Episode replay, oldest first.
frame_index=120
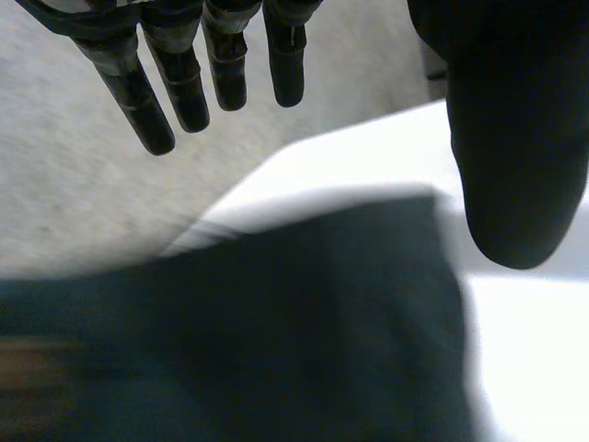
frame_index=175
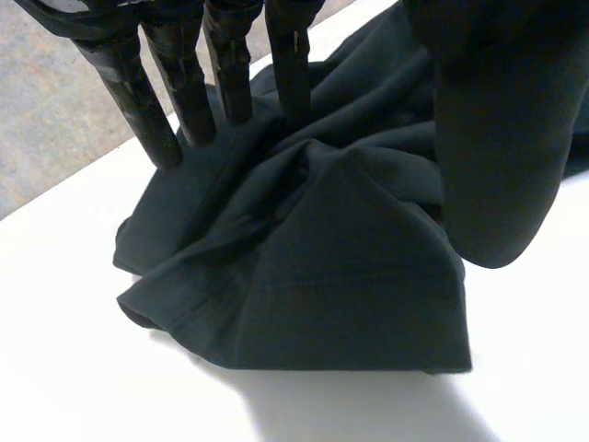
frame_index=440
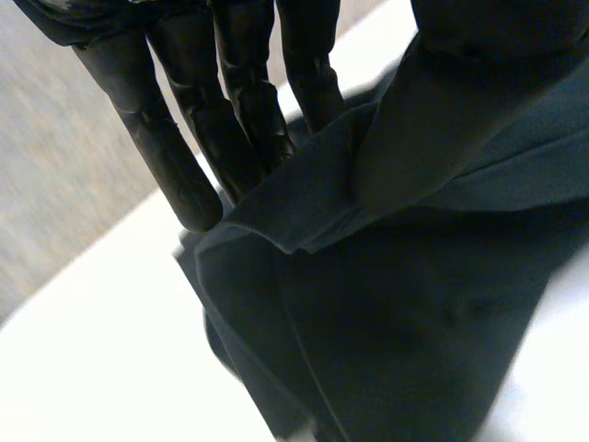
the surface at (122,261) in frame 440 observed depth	52.4 centimetres.
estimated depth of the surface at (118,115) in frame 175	65.7 centimetres.
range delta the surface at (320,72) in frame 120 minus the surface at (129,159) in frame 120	37.7 centimetres.
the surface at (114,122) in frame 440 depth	58.2 centimetres.
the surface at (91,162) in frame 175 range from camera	66.7 centimetres.
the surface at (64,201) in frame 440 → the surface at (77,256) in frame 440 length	9.5 centimetres.
